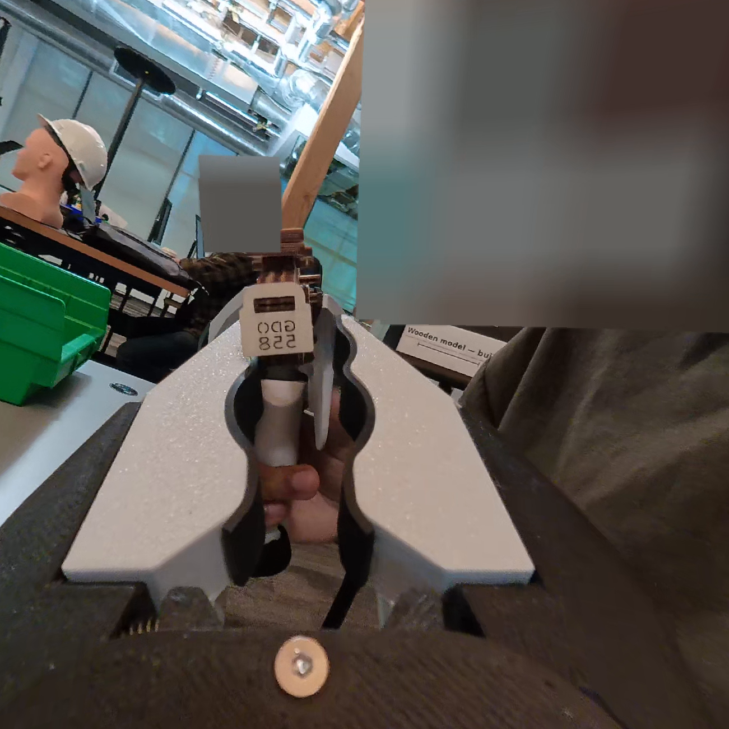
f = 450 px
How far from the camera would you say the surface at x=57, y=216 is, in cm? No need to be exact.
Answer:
147 centimeters
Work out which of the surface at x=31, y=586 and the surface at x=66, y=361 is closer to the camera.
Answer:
The surface at x=31, y=586
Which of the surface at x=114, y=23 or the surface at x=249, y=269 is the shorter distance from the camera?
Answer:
The surface at x=249, y=269
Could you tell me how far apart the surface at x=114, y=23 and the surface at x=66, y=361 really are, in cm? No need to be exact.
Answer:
557 centimeters
